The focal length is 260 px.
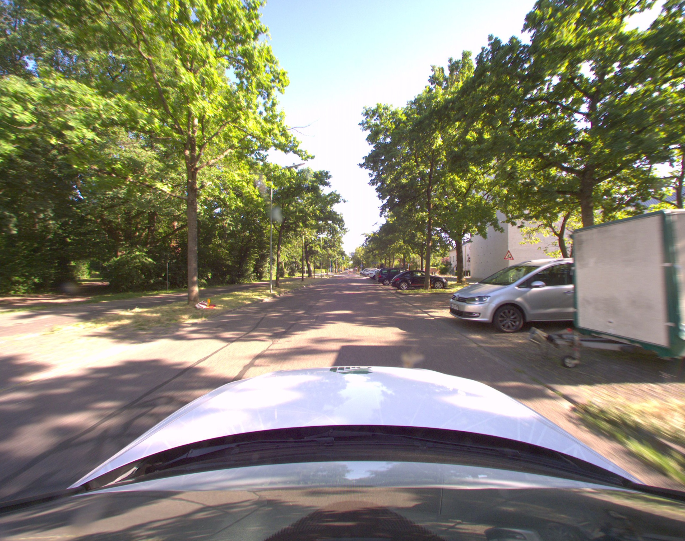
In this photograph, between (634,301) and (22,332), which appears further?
(22,332)

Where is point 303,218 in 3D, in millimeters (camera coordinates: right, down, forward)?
(-3722, -4239, 21752)

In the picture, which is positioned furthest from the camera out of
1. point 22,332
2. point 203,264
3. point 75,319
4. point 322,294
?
point 203,264

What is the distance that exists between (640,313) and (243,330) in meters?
7.81

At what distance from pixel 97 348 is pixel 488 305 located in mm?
8728

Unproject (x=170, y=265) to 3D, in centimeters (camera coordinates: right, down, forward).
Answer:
(-1349, -29, 1953)

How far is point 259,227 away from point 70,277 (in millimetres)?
21386

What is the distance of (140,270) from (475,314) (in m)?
22.8

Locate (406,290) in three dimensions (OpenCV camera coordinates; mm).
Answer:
(4044, 1432, 17469)

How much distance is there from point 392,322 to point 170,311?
7770 mm

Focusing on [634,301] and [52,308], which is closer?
[634,301]

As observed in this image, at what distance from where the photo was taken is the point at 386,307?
10283mm

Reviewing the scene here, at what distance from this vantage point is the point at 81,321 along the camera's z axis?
7659 millimetres

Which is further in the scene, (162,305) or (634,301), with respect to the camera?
(162,305)

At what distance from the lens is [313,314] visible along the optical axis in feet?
29.6

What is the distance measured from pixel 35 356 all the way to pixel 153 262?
16824mm

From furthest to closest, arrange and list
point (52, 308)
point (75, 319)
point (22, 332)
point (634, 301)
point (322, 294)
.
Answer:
point (322, 294)
point (52, 308)
point (75, 319)
point (22, 332)
point (634, 301)

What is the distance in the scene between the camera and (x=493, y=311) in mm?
6110

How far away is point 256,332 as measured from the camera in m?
6.57

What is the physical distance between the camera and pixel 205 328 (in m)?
7.12

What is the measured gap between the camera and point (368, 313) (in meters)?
8.88

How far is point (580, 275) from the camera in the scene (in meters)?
4.74

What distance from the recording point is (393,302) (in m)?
11.7
